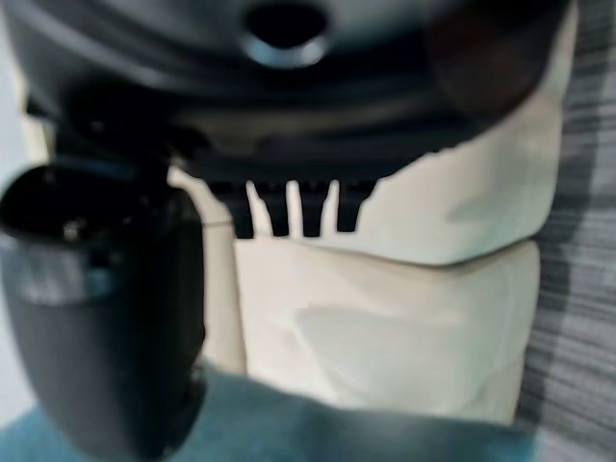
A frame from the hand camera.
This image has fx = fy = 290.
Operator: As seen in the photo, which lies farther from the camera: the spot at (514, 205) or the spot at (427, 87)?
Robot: the spot at (514, 205)
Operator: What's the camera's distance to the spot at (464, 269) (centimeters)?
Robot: around 35.6 cm
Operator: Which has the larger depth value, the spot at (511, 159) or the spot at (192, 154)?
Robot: the spot at (511, 159)
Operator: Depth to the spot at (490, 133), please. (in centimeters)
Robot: around 30.0 cm
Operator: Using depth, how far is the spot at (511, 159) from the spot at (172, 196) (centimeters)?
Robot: around 37.4 cm
